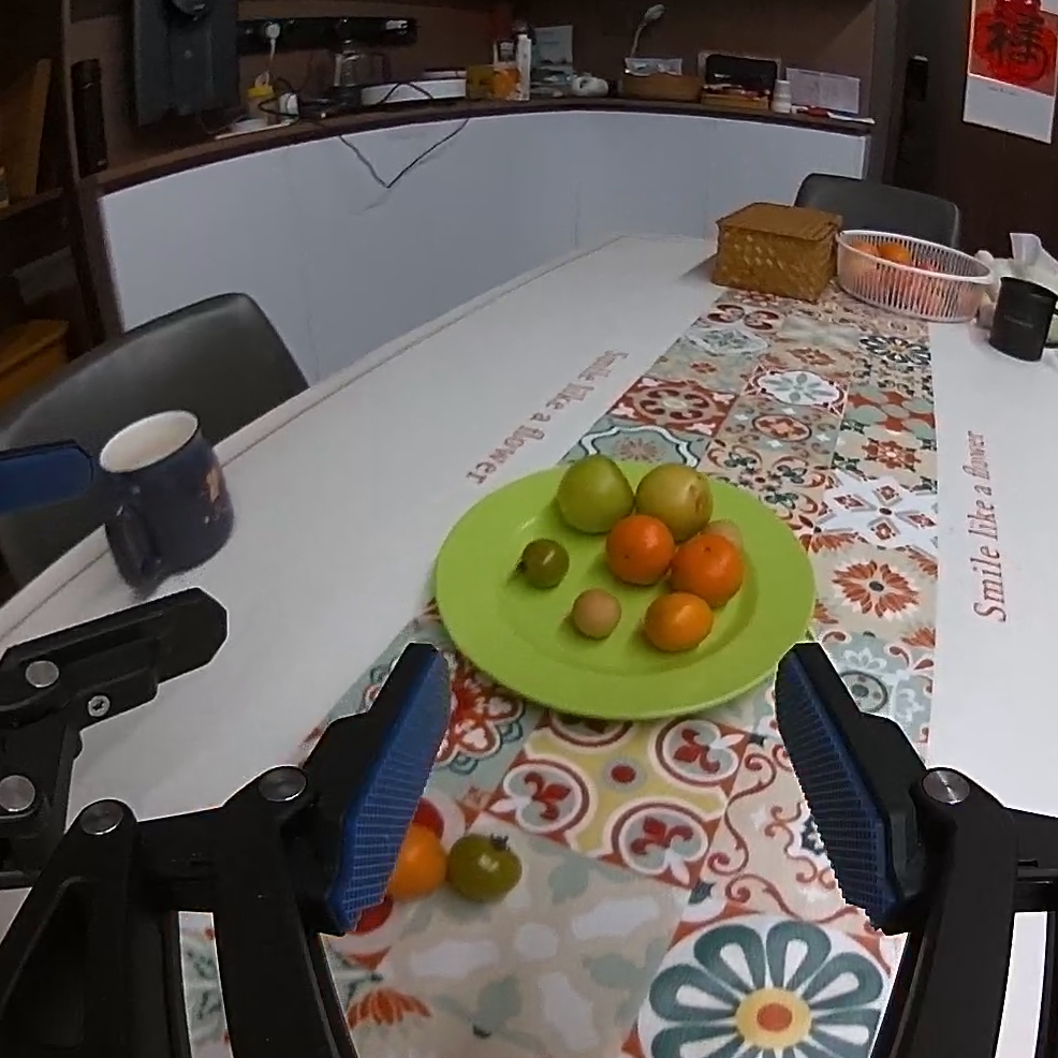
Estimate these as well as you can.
Q1. depth from camera for the orange tomato at pixel (642, 544)
(in mm) A rough figure will do.
A1. Roughly 364 millimetres from the viewpoint.

Q2. what is distance of the green plate at pixel (516, 631) to the camera
(in mm) A rough figure will do.
A2. About 343 millimetres from the camera.

Q3. nearer the camera? the dark mug at pixel (171, 510) or the green tomato at pixel (486, 868)
A3. It looks like the green tomato is nearer.

Q4. Could a parallel gripper set to 60 millimetres close around the orange tomato at pixel (642, 544)? True or false?
A4. True.

